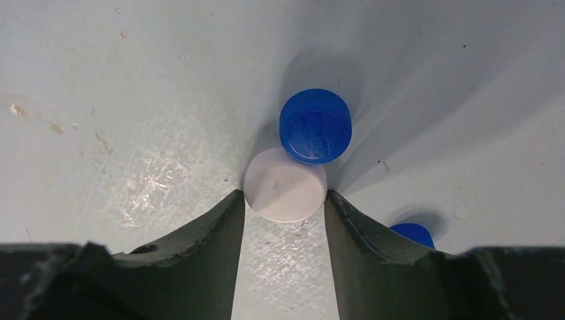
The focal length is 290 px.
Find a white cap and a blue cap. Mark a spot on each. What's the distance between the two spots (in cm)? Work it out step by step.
White cap: pixel (285, 185), depth ≈ 13.3 cm
Blue cap: pixel (314, 120), depth ≈ 11.3 cm
Offset in the image plane ≈ 2.9 cm
Depth offset = 13.3 - 11.3 = 2.0 cm
Distance = √(offset in the image plane² + depth offset²) = √(2.9² + 2.0²) = 3.5 cm
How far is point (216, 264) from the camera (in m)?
0.091
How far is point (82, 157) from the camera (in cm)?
14.2
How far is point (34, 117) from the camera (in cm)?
12.9
